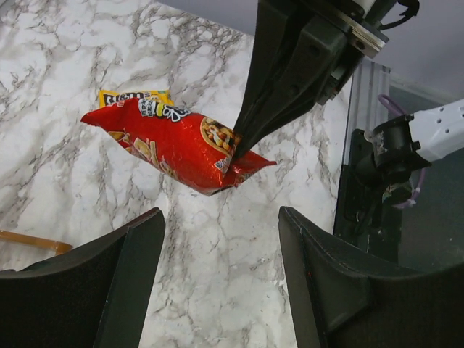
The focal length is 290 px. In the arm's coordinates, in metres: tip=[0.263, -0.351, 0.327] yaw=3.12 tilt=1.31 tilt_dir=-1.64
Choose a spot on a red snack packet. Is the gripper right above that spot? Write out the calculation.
Red snack packet: pixel (184, 143)
Spot straight below the gripper: (192, 275)
Error right in the image ~ -0.021 m
Error up in the image ~ 0.055 m
Image right, in the arm's axes = (cos(yaw), sin(yaw)) = (cos(3.12), sin(3.12)) = (-1.000, 0.022)
Image up, in the arm's axes = (-sin(yaw), cos(yaw)) = (-0.022, -1.000)
Move = error right * image right + error up * image up = -0.021 * (-1.000, 0.022) + 0.055 * (-0.022, -1.000) = (0.020, -0.055) m
Target = tip + move = (0.263, -0.351) + (0.020, -0.055) = (0.283, -0.406) m
Distance to move = sqrt(0.020**2 + (-0.055)**2) = 0.059 m
Lined up (within 0.02 m)? 0.059 >= 0.02, so no
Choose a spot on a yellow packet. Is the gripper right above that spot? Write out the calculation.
Yellow packet: pixel (106, 97)
Spot straight below the gripper: (192, 275)
Error right in the image ~ -0.161 m
Error up in the image ~ 0.286 m
Image right, in the arm's axes = (cos(yaw), sin(yaw)) = (cos(3.12), sin(3.12)) = (-1.000, 0.022)
Image up, in the arm's axes = (-sin(yaw), cos(yaw)) = (-0.022, -1.000)
Move = error right * image right + error up * image up = -0.161 * (-1.000, 0.022) + 0.286 * (-0.022, -1.000) = (0.155, -0.290) m
Target = tip + move = (0.263, -0.351) + (0.155, -0.290) = (0.418, -0.641) m
Distance to move = sqrt(0.155**2 + (-0.290)**2) = 0.329 m
Lined up (within 0.02 m)? 0.329 >= 0.02, so no
